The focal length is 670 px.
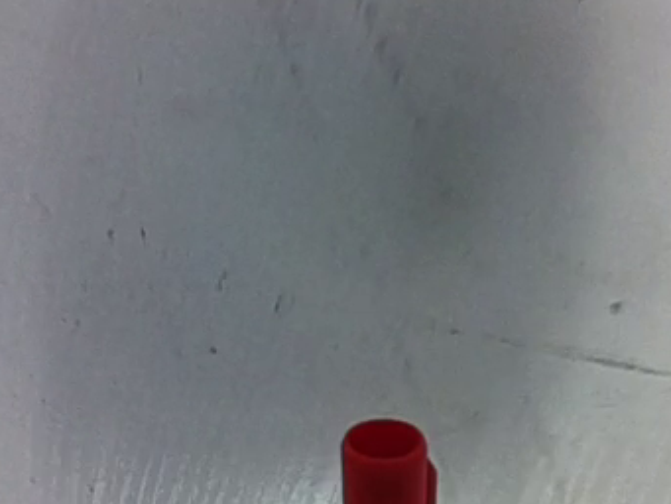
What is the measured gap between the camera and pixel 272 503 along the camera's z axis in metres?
0.141

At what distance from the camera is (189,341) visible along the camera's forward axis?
137 millimetres

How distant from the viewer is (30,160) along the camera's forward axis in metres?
0.132

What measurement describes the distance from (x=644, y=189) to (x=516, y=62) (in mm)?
40

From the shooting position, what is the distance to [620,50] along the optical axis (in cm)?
13.1

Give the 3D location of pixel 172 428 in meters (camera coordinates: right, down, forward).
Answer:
(-0.036, 0.038, 0.139)

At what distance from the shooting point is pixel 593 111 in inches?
5.22

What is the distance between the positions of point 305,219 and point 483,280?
0.038 metres

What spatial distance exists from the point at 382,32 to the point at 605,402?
9.4cm

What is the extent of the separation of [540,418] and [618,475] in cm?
2.7

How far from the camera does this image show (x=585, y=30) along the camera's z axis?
0.429ft

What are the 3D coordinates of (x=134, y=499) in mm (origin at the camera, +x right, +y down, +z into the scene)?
(-46, 55, 140)

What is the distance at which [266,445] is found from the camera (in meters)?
0.139

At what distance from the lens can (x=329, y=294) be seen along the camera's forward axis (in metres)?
0.136

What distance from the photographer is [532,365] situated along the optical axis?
5.44 inches

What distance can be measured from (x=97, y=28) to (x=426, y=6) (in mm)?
69

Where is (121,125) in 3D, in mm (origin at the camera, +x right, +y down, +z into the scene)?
(-44, -26, 132)
